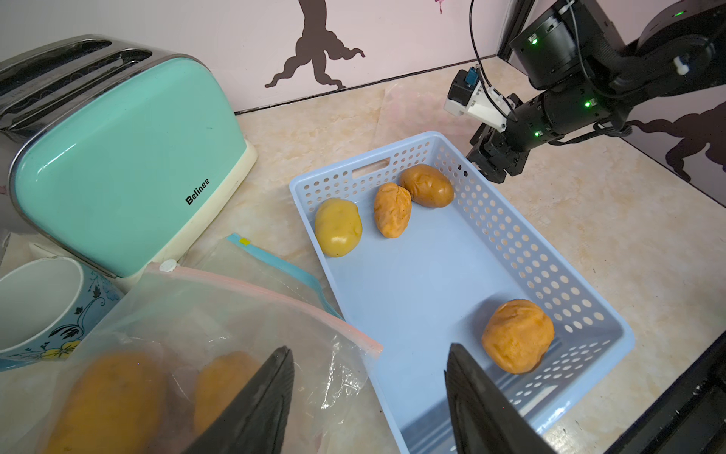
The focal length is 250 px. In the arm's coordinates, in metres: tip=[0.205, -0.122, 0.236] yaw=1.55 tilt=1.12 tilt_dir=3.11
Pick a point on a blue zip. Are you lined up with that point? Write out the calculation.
Blue zip: at (275, 263)
Going straight down, the gripper lands at: (361, 402)
Offset right in the image: about -0.122 m
Offset up in the image: about 0.148 m
Image right, in the arm's axes = (cos(yaw), sin(yaw)) = (cos(1.55), sin(1.55)) = (0.021, 1.000)
Image up, in the arm's axes = (-sin(yaw), cos(yaw)) = (-1.000, 0.021)
Move = offset right * image right + offset up * image up = -0.122 * (0.021, 1.000) + 0.148 * (-1.000, 0.021) = (-0.151, -0.119) m
Target = tip + move = (0.205, -0.122) + (-0.151, -0.119) = (0.054, -0.241) m
Distance to move = sqrt((-0.151)^2 + (-0.119)^2) = 0.192 m
Lined up (within 0.02 m)? 0.192 >= 0.02, so no
